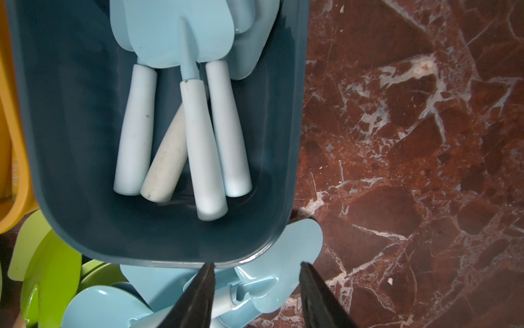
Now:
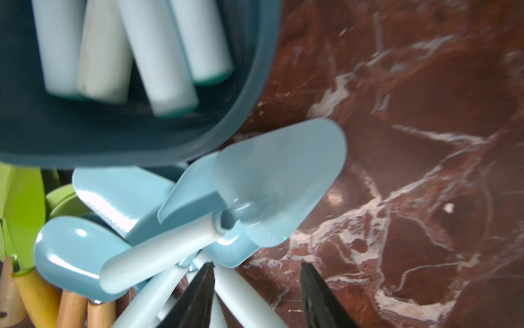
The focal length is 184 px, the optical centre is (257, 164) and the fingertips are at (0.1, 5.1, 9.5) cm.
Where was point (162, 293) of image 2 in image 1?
out of view
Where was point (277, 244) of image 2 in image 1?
[274, 310]
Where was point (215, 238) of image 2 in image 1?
[231, 307]
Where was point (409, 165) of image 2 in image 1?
[363, 251]
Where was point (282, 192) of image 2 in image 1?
[281, 271]
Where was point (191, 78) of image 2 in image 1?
[225, 194]
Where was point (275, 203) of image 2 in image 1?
[276, 279]
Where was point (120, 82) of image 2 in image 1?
[172, 189]
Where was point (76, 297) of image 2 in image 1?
out of view
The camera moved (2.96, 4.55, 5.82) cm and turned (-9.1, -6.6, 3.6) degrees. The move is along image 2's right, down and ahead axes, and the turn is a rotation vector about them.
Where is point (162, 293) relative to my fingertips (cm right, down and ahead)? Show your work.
In image 1: out of view, so can't triangulate
Depth: about 14.8 cm
Right of the camera: about -7.6 cm
Down from the camera: about 9.7 cm
Offset = (right, down, depth) - fingertips = (-7.6, 9.7, 14.8) - (0.1, 5.1, 9.5) = (-7.7, 4.6, 5.3) cm
Between the fingers? no
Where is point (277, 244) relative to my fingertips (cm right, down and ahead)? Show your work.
In image 1: (274, 310)
Lens distortion: small, but non-square pixels can throw off triangulation
Depth: about 13.0 cm
Right of the camera: about 1.4 cm
Down from the camera: about 5.2 cm
Offset = (right, down, depth) - fingertips = (1.4, 5.2, 13.0) - (0.1, 5.1, 9.5) = (1.3, 0.1, 3.5) cm
Between the fingers? no
